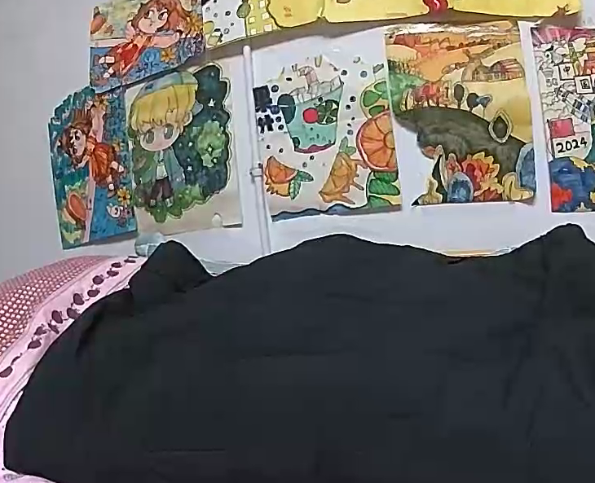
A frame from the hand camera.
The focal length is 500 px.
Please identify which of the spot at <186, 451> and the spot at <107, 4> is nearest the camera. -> The spot at <186, 451>
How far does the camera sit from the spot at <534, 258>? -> 40.8 cm
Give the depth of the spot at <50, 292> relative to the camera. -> 60.7 cm
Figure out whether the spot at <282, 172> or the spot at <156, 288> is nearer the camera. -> The spot at <156, 288>
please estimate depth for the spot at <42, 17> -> 115.1 cm
